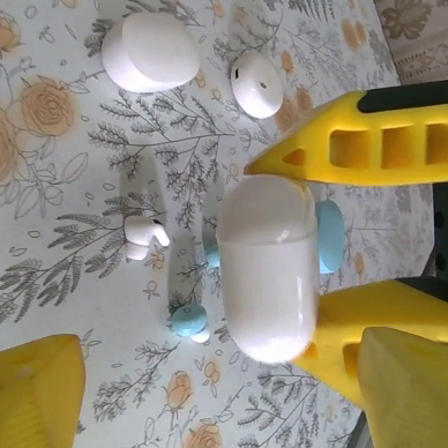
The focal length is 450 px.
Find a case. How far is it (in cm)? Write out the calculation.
Location: (267, 267)
Opposite edges: (263, 176), (274, 363)
Size in pixels = sqrt((274 - 263)^2 + (363 - 176)^2) = 187 px
Physical size: about 4.3 cm
Distance from the camera = focal length * physical size / size in pixels = 450 * 4.3 / 187 = 10.3 cm
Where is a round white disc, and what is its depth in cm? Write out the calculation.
Location: (256, 84)
Opposite edges: (241, 55), (271, 115)
Size in pixels = sqrt((271 - 241)^2 + (115 - 55)^2) = 67 px
Physical size: about 4.9 cm
Distance from the camera = focal length * physical size / size in pixels = 450 * 4.9 / 67 = 32.9 cm
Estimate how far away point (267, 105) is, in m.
0.329
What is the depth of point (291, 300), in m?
0.098
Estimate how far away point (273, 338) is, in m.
0.099
